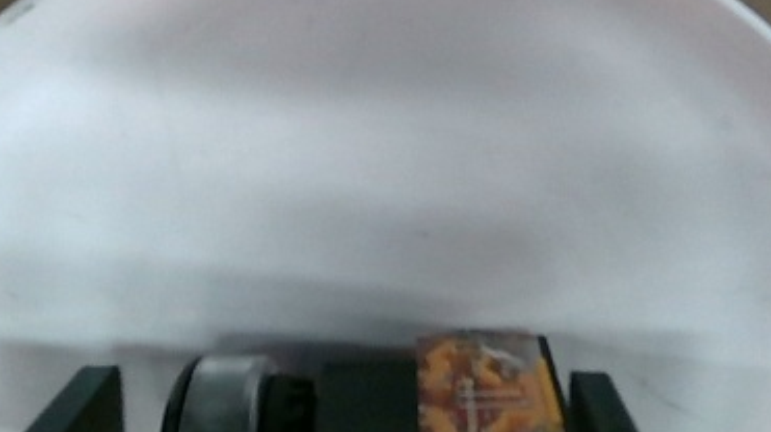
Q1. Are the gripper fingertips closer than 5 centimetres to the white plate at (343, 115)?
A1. nope

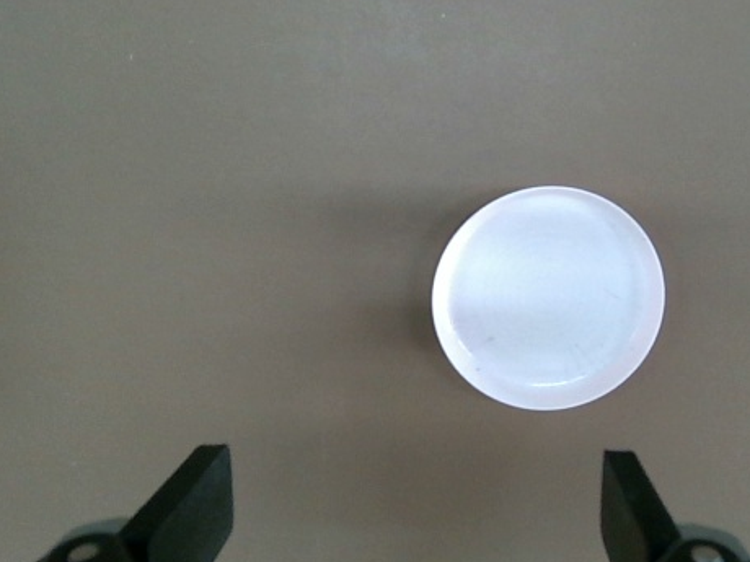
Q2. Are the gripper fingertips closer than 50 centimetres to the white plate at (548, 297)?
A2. yep

